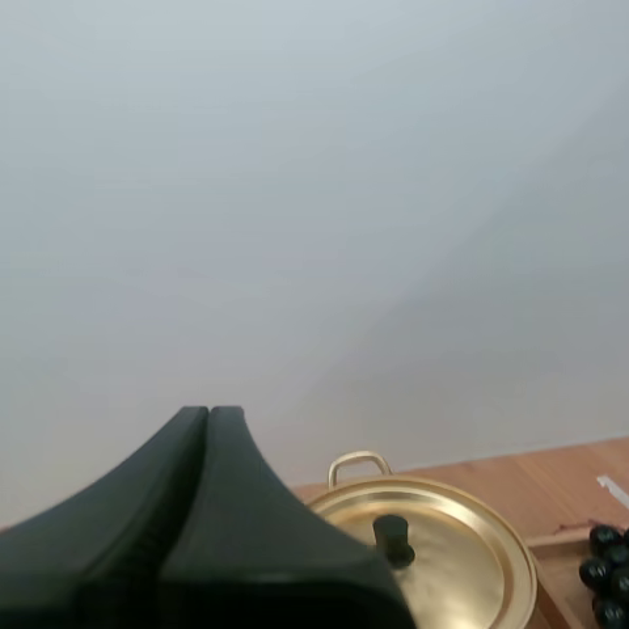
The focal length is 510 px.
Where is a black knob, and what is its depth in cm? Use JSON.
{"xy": [388, 527], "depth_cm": 33.0}
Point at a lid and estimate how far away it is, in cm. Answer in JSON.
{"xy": [464, 570], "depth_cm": 32.1}
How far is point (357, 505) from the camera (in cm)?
40.3
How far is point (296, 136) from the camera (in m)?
0.450
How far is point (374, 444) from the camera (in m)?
0.544
